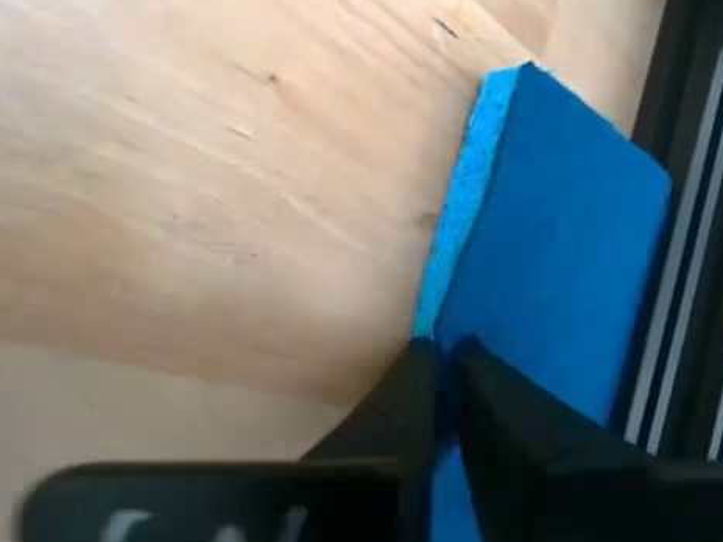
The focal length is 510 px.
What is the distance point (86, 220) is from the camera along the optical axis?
7.7 cm

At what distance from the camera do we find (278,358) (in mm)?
95

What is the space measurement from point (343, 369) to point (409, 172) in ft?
0.144

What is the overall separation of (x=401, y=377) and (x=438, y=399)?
21 mm

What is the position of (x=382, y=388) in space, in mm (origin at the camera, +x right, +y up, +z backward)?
(4, -19, -79)

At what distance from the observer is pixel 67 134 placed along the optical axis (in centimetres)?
7.5

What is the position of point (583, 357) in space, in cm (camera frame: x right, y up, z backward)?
(5.6, -2.2, -12.3)

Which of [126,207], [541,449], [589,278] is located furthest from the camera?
[589,278]

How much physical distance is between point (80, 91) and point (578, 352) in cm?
11.6

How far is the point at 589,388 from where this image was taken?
4.94 inches

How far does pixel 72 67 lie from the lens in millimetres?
75

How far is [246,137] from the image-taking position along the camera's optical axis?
89mm

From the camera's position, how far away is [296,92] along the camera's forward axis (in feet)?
0.305

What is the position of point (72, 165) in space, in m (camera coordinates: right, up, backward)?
(-0.041, 0.015, -0.076)

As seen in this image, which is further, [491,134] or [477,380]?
[491,134]

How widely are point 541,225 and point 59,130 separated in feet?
0.302

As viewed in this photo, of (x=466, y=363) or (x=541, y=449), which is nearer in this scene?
(x=541, y=449)

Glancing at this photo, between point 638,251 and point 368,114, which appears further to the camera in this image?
point 638,251

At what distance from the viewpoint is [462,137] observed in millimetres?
115

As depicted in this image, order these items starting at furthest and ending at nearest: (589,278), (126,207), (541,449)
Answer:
1. (589,278)
2. (126,207)
3. (541,449)

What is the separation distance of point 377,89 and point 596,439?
76mm

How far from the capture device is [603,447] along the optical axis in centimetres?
5.9

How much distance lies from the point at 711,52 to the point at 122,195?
0.162 metres
